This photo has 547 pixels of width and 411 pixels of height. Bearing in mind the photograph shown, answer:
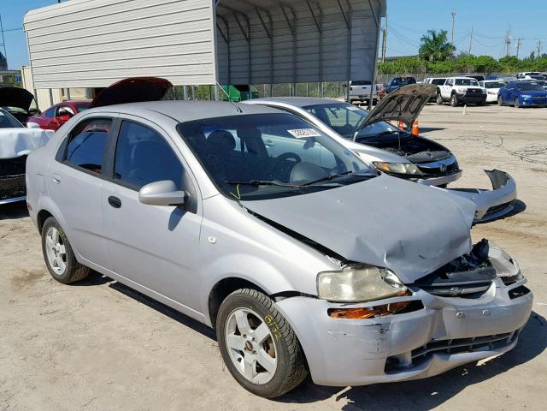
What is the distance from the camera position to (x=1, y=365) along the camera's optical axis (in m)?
3.51

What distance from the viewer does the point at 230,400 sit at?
3.05m

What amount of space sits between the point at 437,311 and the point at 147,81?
5102 mm

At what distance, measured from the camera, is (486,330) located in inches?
116

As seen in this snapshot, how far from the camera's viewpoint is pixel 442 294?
284 cm

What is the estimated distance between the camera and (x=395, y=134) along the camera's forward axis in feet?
27.8

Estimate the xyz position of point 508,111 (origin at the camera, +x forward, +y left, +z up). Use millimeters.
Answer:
(25750, -11956, 4752)

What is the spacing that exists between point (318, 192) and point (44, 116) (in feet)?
40.9

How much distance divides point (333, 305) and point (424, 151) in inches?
226

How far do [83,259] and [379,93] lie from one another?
3196 cm

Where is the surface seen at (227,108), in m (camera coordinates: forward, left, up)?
(4.19, 0.38, 0.80)

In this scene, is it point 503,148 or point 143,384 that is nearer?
point 143,384

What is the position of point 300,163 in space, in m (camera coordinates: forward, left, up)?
(3.77, -0.20, 0.31)

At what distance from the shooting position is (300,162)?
381 cm

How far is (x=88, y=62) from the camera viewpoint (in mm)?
16438

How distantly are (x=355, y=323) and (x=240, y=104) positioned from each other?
8.48 ft

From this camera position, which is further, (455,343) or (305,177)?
(305,177)

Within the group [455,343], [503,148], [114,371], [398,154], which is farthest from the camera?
[503,148]

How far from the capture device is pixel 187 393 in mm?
3141

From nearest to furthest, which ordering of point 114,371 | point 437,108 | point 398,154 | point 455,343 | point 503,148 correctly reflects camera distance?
point 455,343 < point 114,371 < point 398,154 < point 503,148 < point 437,108

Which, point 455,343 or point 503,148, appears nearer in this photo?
point 455,343

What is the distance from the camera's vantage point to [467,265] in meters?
3.21

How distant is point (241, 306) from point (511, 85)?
30717 mm
